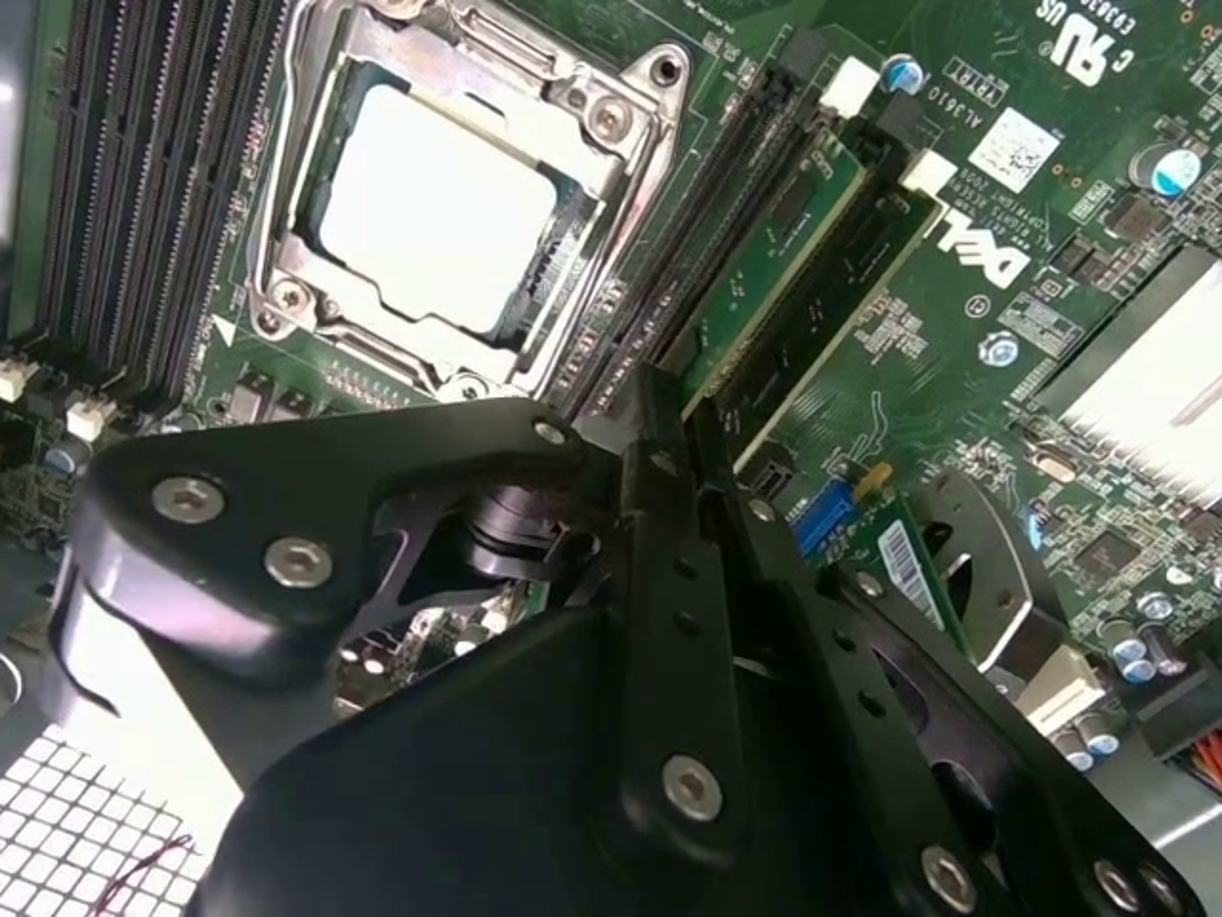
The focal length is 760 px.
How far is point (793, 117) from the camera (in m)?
0.14
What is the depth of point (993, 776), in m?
0.09
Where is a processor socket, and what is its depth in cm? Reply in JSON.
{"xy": [472, 172], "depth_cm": 15.4}
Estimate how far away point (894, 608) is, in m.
0.12
